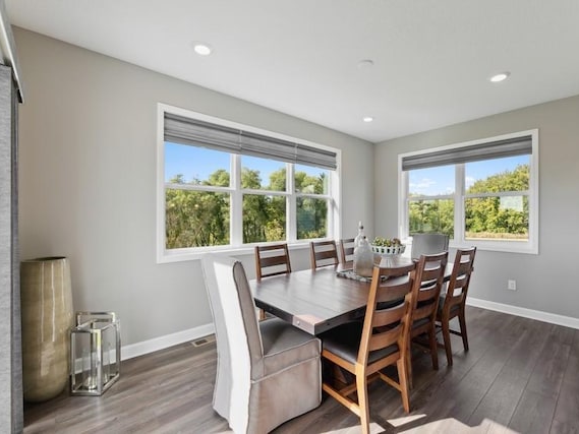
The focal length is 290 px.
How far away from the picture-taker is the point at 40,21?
6.75ft

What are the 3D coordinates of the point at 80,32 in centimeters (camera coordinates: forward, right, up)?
(216, -153, 136)

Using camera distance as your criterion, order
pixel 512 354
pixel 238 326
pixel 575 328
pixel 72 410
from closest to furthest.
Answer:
pixel 238 326
pixel 72 410
pixel 512 354
pixel 575 328

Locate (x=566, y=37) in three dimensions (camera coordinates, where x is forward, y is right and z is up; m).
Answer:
(2.04, 2.05, 1.33)

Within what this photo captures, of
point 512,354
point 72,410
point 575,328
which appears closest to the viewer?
point 72,410

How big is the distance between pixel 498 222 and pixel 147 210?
422 centimetres

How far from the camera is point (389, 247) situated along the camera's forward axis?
2320 mm

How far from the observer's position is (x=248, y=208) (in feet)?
11.4

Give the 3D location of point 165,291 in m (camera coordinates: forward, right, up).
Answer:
(2.76, -1.18, -0.71)

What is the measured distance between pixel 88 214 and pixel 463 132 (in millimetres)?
4547

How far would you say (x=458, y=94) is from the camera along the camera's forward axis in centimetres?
307

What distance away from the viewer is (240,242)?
11.0ft

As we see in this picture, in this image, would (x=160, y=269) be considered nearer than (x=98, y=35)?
No

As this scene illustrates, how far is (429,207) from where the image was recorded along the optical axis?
4.44 meters

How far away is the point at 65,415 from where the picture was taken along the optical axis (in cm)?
183

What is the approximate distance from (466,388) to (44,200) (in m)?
3.38

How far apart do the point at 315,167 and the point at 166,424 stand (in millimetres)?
3327

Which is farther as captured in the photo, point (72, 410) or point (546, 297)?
point (546, 297)

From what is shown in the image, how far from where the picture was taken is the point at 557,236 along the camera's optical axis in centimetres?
319

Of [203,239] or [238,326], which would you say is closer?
[238,326]

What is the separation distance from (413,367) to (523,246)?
2386 mm

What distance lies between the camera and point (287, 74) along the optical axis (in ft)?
8.95

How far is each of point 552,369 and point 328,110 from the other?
11.0ft
